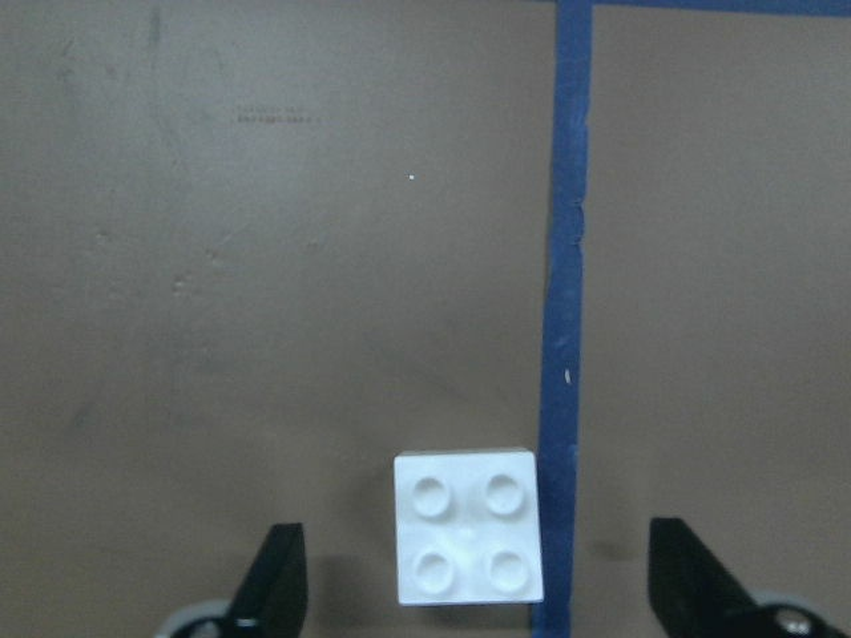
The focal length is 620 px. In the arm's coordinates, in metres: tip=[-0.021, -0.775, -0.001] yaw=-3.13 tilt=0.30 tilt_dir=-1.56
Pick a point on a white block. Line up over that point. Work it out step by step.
White block: at (468, 534)
Spot straight below the gripper: (473, 541)
Gap right in the image ≈ -0.002 m
Gap up in the image ≈ 0.006 m
Image right, in the arm's axes = (cos(yaw), sin(yaw)) = (cos(-3.13), sin(-3.13)) = (-1.000, -0.012)
Image up, in the arm's axes = (-sin(yaw), cos(yaw)) = (0.012, -1.000)
Move = gap right × image right + gap up × image up = -0.002 × (-1.000, -0.012) + 0.006 × (0.012, -1.000) = (0.002, -0.006) m
New position = tip + move = (-0.021, -0.775) + (0.002, -0.006) = (-0.019, -0.781) m
Distance to move = √(0.002² + (-0.006)²) = 0.006 m
Already lined up (within 0.02 m)? 0.006 < 0.02, so yes
